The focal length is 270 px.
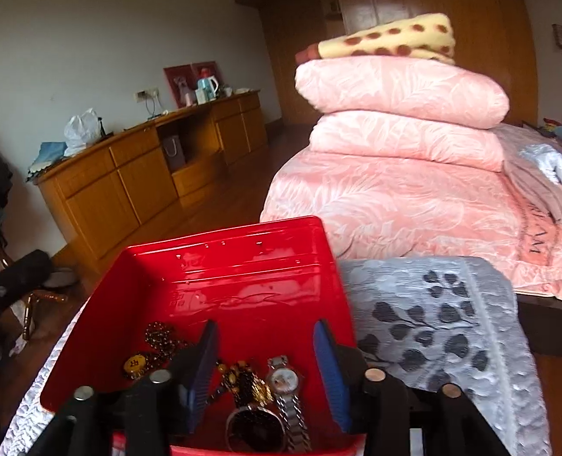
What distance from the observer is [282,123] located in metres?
3.963

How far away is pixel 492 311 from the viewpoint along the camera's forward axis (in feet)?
0.674

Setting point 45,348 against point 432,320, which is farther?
point 45,348

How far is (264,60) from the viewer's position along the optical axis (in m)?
3.433

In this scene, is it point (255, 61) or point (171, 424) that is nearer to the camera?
point (171, 424)

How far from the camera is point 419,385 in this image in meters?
0.168

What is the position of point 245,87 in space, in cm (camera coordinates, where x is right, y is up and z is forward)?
(-43.5, 185.3, 312.5)

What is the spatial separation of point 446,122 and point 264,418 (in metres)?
0.821

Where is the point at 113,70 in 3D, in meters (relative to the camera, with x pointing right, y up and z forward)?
(-1.317, 1.336, 1.568)

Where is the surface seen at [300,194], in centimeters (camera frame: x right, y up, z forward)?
(5.0, 8.6, 69.0)

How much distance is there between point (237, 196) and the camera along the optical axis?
1.867m

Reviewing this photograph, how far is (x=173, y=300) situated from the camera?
0.303m

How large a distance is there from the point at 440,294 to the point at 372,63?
0.678 metres

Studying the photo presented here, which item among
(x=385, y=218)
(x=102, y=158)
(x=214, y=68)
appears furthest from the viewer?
(x=214, y=68)

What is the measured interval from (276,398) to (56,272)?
5.513ft

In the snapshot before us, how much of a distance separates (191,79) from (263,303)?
9.052 ft

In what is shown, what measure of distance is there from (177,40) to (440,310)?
2.975m

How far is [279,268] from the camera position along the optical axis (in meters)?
0.316

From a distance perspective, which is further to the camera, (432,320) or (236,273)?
(236,273)

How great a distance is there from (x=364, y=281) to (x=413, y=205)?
372 mm

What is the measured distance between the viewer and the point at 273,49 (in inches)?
133.04

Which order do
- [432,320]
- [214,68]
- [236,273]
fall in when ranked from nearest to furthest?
[432,320], [236,273], [214,68]

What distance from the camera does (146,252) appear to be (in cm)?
30.5
